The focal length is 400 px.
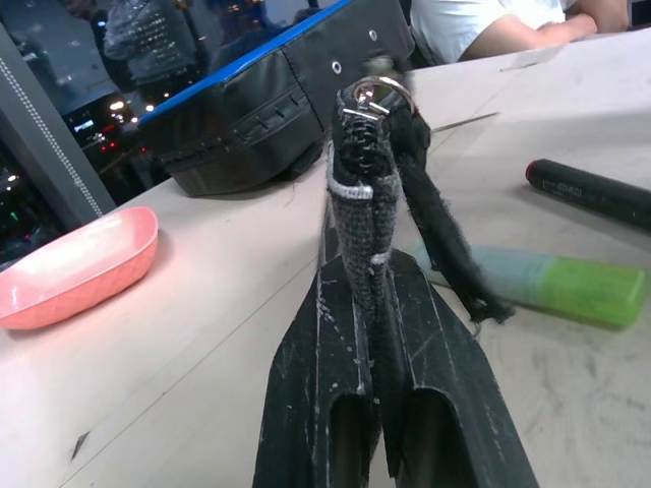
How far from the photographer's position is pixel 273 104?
0.381 meters

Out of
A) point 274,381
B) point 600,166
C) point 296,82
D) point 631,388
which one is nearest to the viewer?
point 274,381

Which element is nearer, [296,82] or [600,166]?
[600,166]

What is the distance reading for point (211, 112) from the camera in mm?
370

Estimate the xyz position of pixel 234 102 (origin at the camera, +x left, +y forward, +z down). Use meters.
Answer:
(0.083, 0.362, -0.130)

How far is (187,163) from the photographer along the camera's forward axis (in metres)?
0.443

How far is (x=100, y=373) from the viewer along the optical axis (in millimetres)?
252

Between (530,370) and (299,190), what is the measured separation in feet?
0.953

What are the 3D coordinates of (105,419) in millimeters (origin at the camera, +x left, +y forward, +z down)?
(119, 214, 93)

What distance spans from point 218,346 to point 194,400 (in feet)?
0.122

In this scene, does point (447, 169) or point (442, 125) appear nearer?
point (447, 169)

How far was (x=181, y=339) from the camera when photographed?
0.256 m

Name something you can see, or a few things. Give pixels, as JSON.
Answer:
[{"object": "zipper ring", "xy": [375, 94]}]

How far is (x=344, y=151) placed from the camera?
64 millimetres

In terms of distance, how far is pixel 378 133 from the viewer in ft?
0.212

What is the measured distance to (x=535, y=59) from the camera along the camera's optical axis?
58.5 centimetres

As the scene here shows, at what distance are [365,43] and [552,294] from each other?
15.68 inches

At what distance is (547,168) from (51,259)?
16.51 inches
